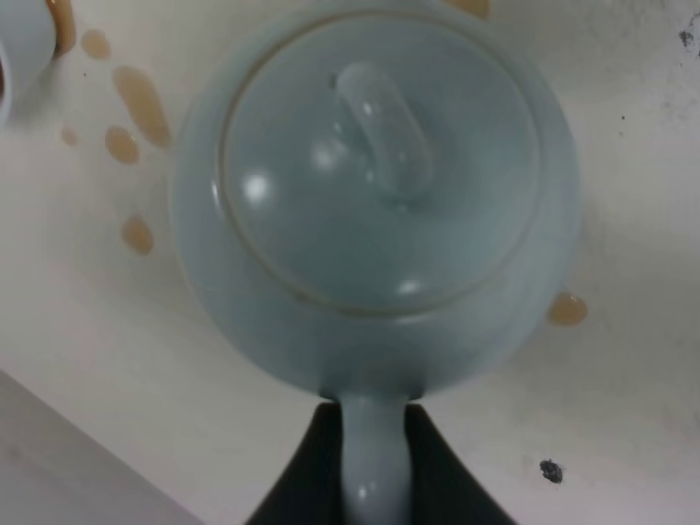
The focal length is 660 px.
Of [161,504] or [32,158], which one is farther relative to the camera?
[161,504]

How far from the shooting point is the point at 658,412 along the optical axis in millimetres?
227

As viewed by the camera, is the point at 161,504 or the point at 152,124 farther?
the point at 161,504

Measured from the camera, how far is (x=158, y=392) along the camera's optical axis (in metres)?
0.323

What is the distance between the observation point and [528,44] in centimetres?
17.7

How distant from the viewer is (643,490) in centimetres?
24.8

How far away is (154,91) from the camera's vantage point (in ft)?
0.748

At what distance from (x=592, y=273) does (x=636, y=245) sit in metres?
0.016

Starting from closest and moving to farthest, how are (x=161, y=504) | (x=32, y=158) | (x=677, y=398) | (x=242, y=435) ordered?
(x=677, y=398), (x=32, y=158), (x=242, y=435), (x=161, y=504)

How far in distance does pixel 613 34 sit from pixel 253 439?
23.4 cm

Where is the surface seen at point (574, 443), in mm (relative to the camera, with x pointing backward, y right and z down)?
(-247, 83, 67)

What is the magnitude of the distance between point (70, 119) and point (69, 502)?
0.862ft

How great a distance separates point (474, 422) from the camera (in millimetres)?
259

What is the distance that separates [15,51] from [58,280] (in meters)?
0.130

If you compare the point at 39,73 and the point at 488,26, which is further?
the point at 39,73

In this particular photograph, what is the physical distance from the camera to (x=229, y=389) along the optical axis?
303 millimetres

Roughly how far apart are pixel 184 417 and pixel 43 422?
105mm

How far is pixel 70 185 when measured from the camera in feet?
0.875

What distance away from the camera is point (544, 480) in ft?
0.863

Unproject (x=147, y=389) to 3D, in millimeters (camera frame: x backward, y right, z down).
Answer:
(-325, -99, 63)

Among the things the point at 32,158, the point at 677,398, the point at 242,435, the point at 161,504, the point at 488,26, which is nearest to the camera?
the point at 488,26

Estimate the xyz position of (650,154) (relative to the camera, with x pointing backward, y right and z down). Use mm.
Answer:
(-182, 81, -29)
